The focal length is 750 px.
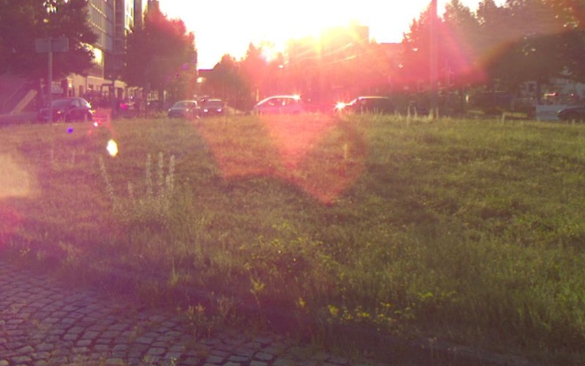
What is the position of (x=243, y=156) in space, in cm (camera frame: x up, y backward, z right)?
(45, -1311, -86)

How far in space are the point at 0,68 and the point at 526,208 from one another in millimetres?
45629

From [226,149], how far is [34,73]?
39.6 meters

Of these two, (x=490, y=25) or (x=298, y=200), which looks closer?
(x=298, y=200)

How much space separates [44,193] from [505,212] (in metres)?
4.94

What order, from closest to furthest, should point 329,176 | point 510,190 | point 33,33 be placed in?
point 510,190, point 329,176, point 33,33

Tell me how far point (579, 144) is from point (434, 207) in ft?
26.6

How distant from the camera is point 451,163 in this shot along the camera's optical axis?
12.1 m

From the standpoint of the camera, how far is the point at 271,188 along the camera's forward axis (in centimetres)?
939

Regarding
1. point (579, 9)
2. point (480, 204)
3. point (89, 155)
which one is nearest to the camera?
point (480, 204)

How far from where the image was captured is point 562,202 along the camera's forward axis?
8.10m

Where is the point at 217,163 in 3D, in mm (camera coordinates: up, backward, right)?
(268, -11365, -1129)

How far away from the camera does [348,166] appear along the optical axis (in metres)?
11.2

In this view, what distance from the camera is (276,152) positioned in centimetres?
1362

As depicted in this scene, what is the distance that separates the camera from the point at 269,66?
79.7 m

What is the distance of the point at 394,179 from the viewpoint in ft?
33.6

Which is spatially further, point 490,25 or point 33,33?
point 490,25

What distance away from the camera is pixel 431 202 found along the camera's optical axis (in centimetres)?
819

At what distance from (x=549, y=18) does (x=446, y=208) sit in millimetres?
66409

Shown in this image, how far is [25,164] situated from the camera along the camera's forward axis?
12.1 m

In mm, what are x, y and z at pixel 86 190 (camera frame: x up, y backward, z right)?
(-110, -9047, -2515)

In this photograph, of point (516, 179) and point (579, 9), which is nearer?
point (516, 179)

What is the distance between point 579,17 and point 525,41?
15.0 ft
